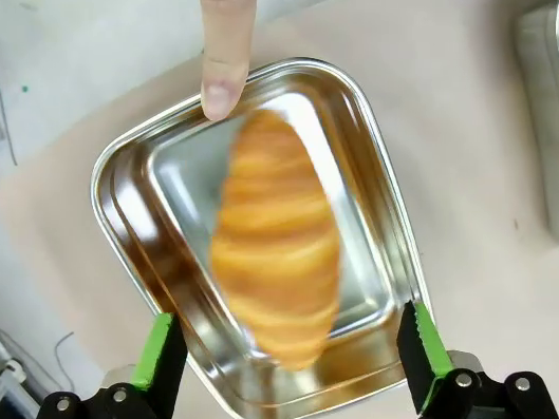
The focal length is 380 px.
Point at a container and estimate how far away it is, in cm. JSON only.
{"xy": [174, 184], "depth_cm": 21.1}
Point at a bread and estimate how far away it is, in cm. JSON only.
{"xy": [274, 244], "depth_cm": 17.6}
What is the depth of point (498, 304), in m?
0.245
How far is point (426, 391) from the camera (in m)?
0.099
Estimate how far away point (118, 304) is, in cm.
24.2
